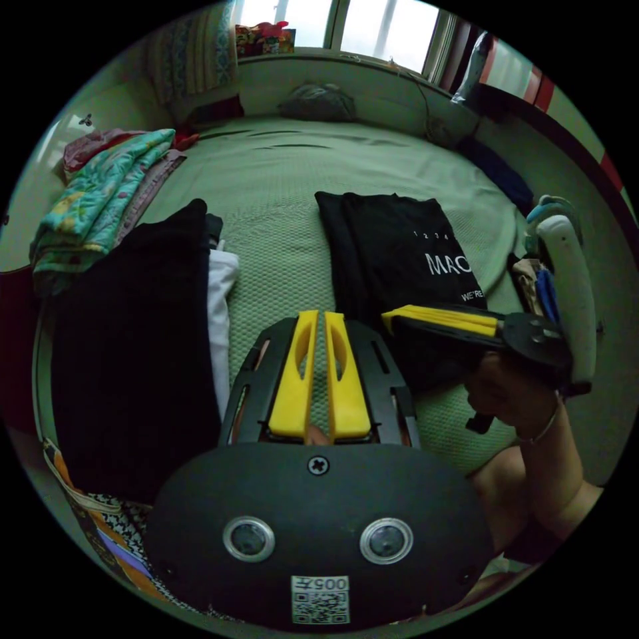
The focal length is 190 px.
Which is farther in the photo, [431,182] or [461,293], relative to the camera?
[431,182]

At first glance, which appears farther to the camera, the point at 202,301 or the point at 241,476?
the point at 202,301

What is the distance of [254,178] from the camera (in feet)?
1.121

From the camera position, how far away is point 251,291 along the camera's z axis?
236mm

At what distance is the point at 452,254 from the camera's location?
11.67 inches

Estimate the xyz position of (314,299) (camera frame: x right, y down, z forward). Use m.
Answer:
(-0.011, -0.034, 0.243)

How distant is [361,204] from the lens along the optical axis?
29.9 centimetres

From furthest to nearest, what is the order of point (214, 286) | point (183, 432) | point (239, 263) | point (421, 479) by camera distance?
point (239, 263) → point (214, 286) → point (183, 432) → point (421, 479)

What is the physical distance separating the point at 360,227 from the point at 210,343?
27.0cm

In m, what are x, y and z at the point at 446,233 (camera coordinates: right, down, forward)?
(0.256, -0.191, 0.310)

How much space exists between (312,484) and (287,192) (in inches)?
16.95

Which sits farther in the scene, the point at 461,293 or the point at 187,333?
the point at 461,293

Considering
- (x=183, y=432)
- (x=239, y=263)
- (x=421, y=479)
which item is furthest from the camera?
(x=239, y=263)

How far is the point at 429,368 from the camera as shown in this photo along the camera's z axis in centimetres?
22.2

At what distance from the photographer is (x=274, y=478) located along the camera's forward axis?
0.043 metres

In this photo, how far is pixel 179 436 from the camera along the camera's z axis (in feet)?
0.448

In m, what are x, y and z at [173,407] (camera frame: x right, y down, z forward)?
(-0.150, 0.081, 0.139)

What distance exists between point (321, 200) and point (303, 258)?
0.415ft

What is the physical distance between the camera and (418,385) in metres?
0.219

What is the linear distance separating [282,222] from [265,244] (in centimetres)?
5.8

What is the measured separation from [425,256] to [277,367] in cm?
31.6

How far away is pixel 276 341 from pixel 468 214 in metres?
0.628

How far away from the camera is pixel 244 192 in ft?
1.045
